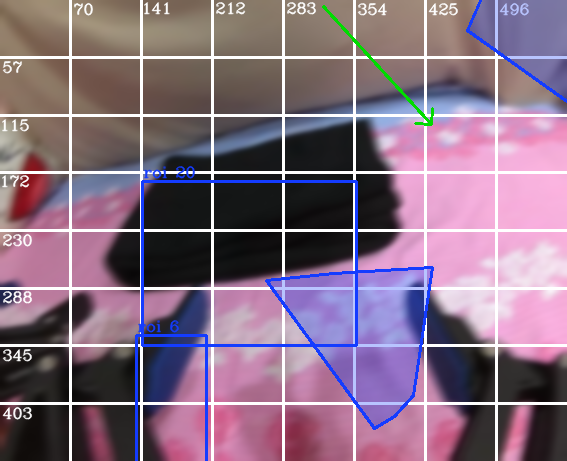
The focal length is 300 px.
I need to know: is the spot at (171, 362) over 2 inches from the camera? Yes
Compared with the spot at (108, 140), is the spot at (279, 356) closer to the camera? Yes
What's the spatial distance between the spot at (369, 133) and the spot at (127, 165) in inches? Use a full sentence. The 3D distance between the spot at (369, 133) and the spot at (127, 165) comes to 21 inches.
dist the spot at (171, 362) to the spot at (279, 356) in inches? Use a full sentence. A string stretched from the spot at (171, 362) to the spot at (279, 356) would measure 6 inches.
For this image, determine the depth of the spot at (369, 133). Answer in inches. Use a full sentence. Measured from the camera, the spot at (369, 133) is 12 inches away.
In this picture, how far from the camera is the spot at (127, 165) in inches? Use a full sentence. The spot at (127, 165) is at a depth of 23 inches.
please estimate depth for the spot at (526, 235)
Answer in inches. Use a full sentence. The distance between the lens and the spot at (526, 235) is 8 inches.
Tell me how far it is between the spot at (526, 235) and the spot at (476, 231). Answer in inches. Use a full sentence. The real-world distance between the spot at (526, 235) and the spot at (476, 231) is approximately 2 inches.
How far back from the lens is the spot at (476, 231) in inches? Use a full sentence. Looking through the camera, the spot at (476, 231) is about 9 inches away.
